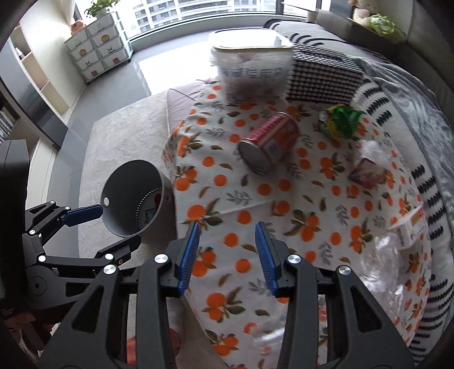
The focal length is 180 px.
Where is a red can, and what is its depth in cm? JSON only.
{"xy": [267, 144], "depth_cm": 22.6}
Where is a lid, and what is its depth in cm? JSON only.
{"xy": [238, 39], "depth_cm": 24.1}
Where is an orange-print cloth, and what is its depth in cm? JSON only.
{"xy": [306, 201], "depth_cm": 25.1}
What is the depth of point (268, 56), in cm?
23.1
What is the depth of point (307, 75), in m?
0.283
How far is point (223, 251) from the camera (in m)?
0.233
